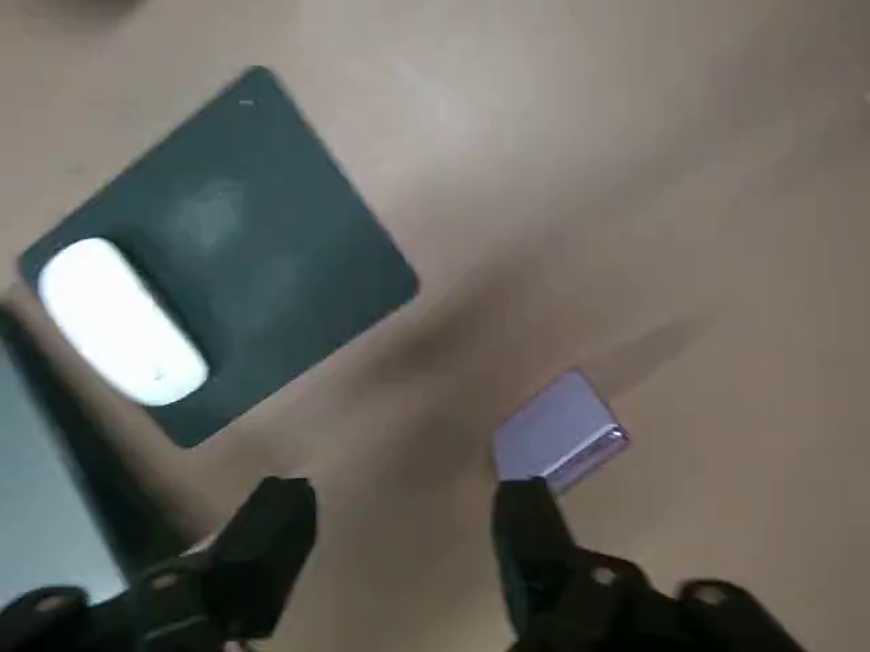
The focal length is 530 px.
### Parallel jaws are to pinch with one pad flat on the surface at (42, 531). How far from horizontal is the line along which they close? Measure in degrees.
Approximately 69°

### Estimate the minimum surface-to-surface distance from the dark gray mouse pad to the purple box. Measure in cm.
Approximately 10.4 cm

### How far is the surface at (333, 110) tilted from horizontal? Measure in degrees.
Approximately 0°

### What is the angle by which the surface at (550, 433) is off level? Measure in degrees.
Approximately 89°

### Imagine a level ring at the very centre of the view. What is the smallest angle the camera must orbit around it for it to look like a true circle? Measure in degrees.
Approximately 16°

